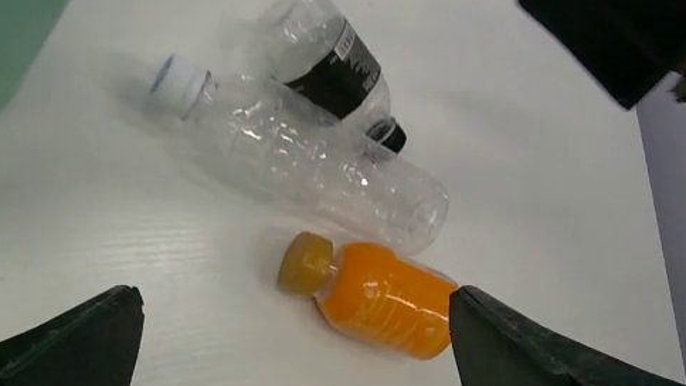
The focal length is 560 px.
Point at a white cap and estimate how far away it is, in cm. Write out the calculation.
Pixel: (179, 83)
Opposite edges: (164, 111), (189, 63)
Size in the image = sqrt((189 - 164)^2 + (111 - 63)^2) = 54 px
Actual size: about 3.0 cm
Distance from the camera = focal length * actual size / size in the image = 560 * 3.0 / 54 = 31.1 cm
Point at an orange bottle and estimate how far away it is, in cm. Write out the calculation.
Pixel: (374, 295)
Opposite edges: (354, 336), (383, 247)
Size in the image = sqrt((383 - 354)^2 + (336 - 247)^2) = 94 px
Actual size: about 6.0 cm
Distance from the camera = focal length * actual size / size in the image = 560 * 6.0 / 94 = 35.7 cm
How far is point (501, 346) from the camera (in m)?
0.111
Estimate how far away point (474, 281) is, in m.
0.480
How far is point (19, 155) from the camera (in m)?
0.289
